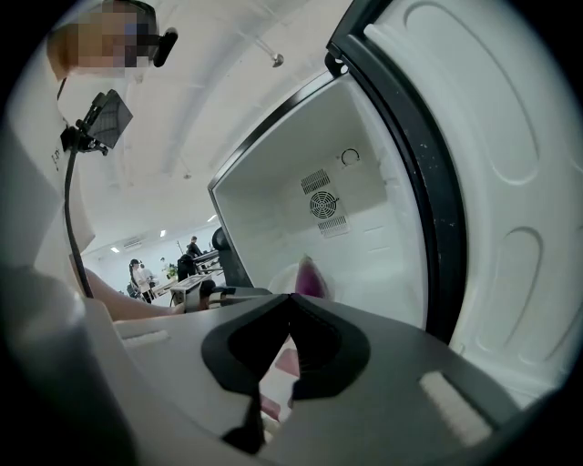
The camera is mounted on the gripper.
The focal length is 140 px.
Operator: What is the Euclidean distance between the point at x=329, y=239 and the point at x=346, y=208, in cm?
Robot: About 11.5 cm.
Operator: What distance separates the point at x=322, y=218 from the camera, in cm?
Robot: About 42.4 cm.
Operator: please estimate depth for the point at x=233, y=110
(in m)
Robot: About 2.249 m.
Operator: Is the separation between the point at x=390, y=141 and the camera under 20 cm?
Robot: Yes.
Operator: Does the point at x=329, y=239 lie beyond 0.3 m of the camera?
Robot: Yes.
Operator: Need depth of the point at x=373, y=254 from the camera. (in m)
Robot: About 0.372 m.
